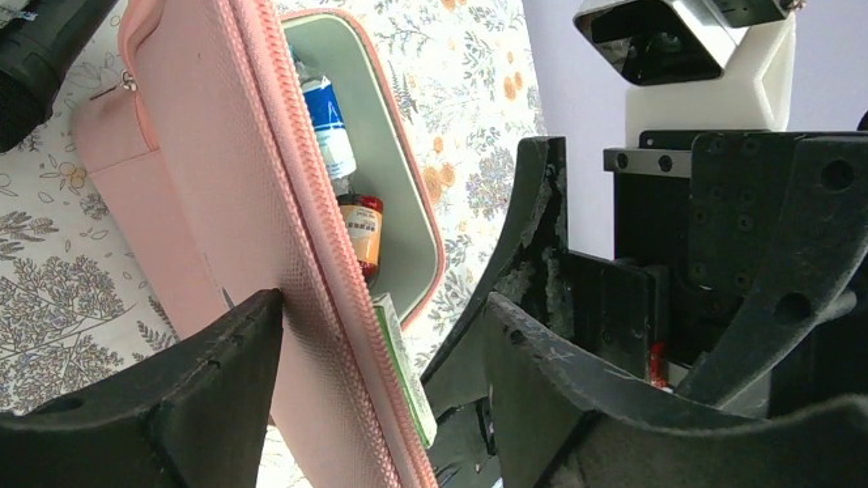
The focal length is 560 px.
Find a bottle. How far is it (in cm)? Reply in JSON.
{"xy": [319, 94], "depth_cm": 47.2}
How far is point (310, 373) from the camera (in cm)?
14.6
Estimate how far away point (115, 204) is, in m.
0.351
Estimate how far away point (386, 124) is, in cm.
48.3
